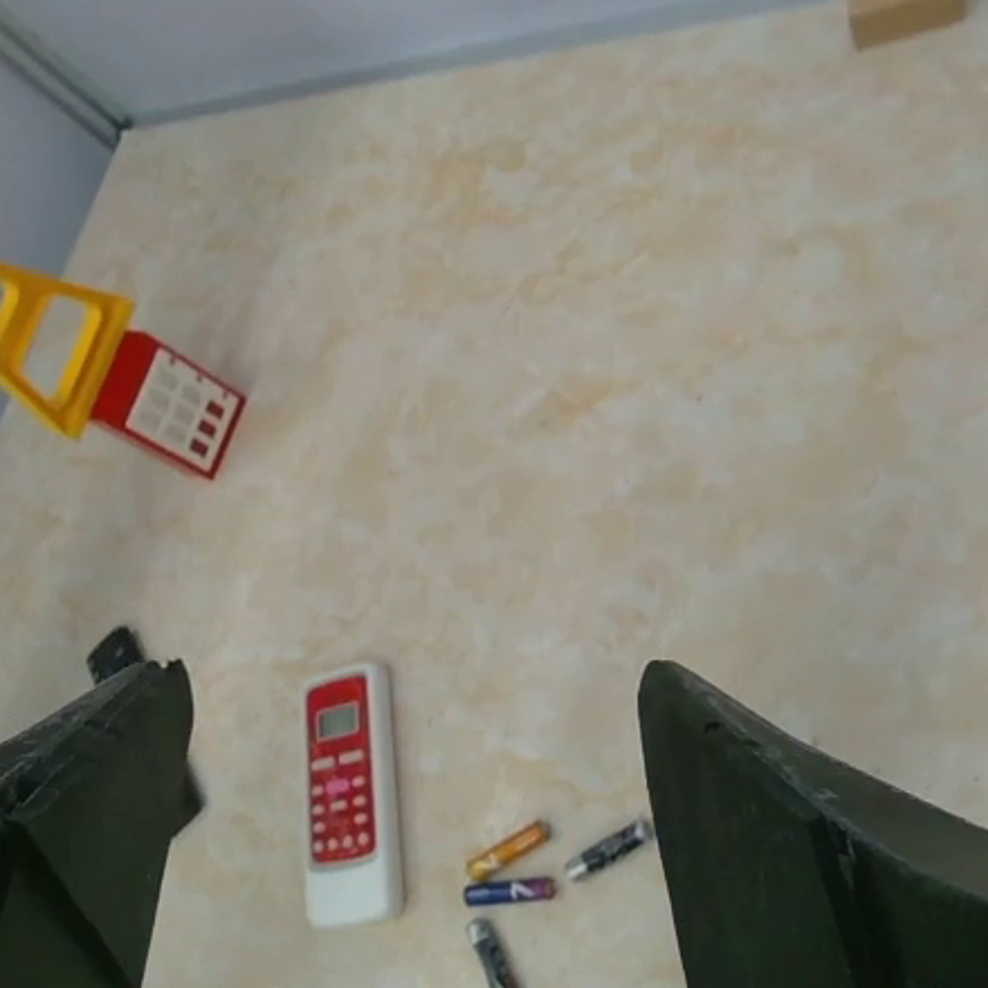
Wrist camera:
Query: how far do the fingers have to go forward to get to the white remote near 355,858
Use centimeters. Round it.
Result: 12 cm in the pointing direction.
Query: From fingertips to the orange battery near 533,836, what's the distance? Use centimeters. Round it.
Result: Close to 33 cm.
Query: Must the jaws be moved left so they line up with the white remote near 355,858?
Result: Yes.
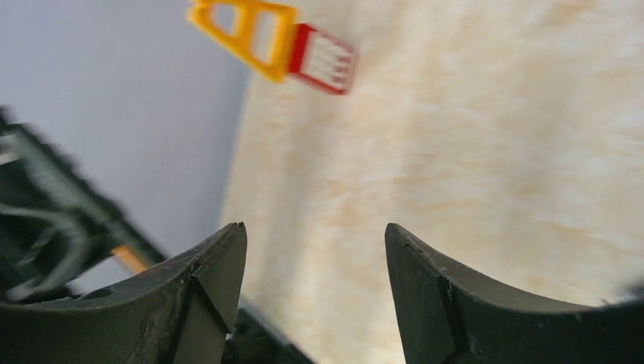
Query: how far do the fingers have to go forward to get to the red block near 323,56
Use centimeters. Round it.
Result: 33 cm in the pointing direction.
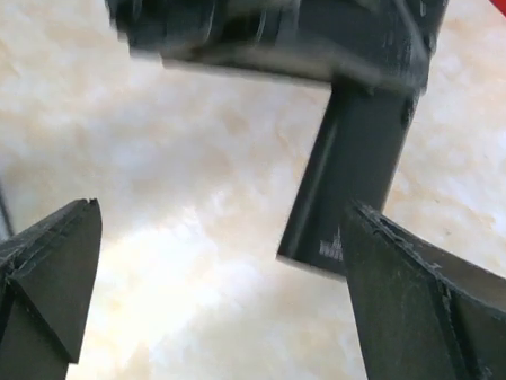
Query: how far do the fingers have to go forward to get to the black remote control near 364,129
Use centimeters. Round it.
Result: 3 cm in the pointing direction.
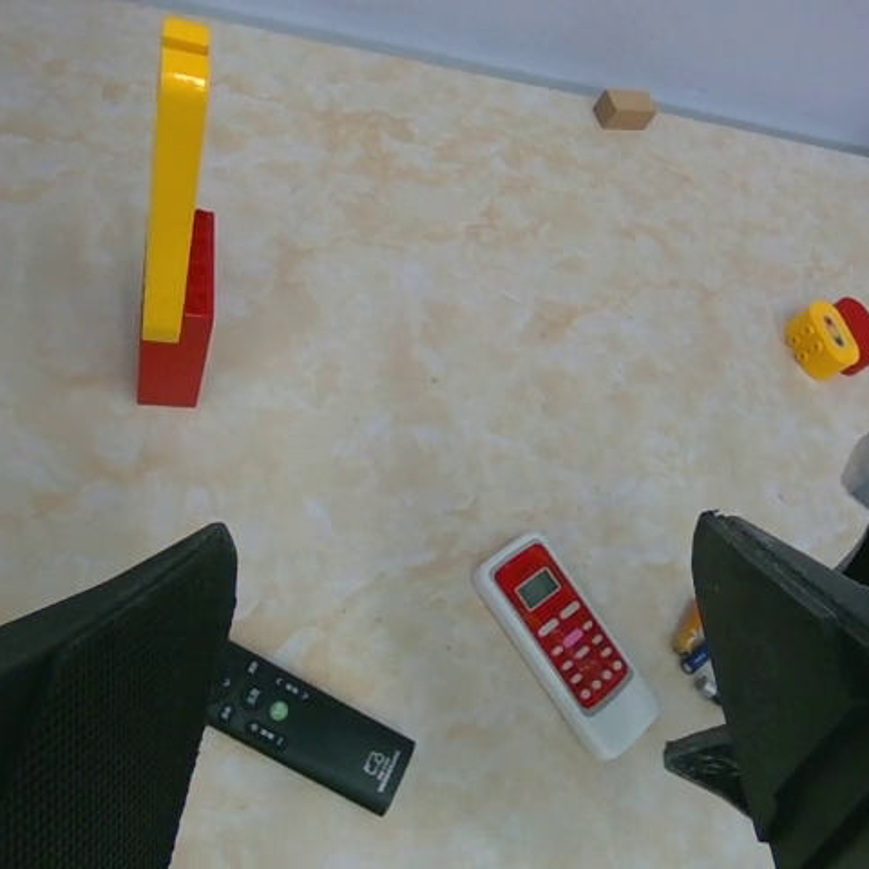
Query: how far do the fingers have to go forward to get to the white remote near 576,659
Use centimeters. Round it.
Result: 11 cm in the pointing direction.
